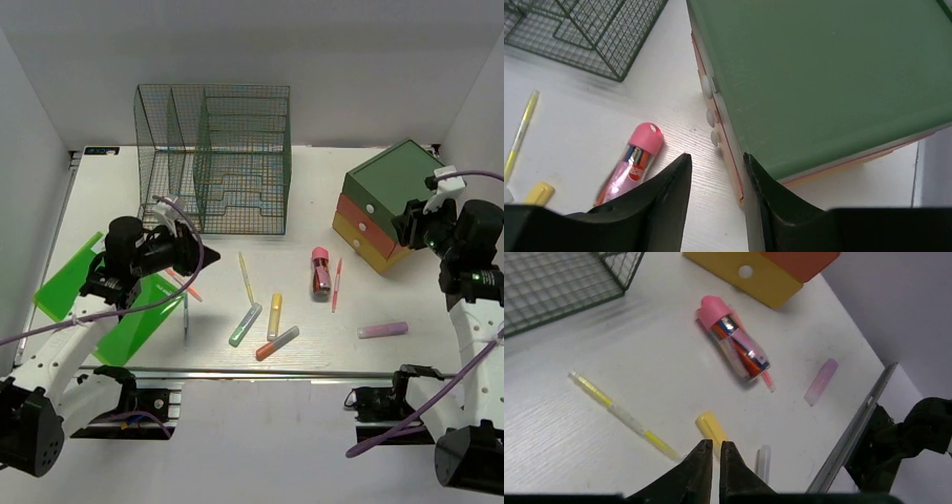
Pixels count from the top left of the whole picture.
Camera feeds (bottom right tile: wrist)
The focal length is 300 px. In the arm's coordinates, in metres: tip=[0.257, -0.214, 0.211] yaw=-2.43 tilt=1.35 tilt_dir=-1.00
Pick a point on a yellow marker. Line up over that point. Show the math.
Yellow marker: at (712, 425)
Spot straight below the gripper: (617, 497)
Error right in the image ≈ 0.097 m
Error up in the image ≈ 0.094 m
Image right, in the arm's axes = (cos(yaw), sin(yaw)) = (cos(-2.43), sin(-2.43)) = (-0.757, -0.653)
Image up, in the arm's axes = (-sin(yaw), cos(yaw)) = (0.653, -0.757)
Move = error right * image right + error up * image up = 0.097 * (-0.757, -0.653) + 0.094 * (0.653, -0.757) = (-0.012, -0.134) m
Target = tip + move = (0.257, -0.214) + (-0.012, -0.134) = (0.245, -0.348) m
Length of the move = sqrt((-0.012)^2 + (-0.134)^2) = 0.135 m
Already lined up (within 0.02 m)? 0.135 >= 0.02, so no
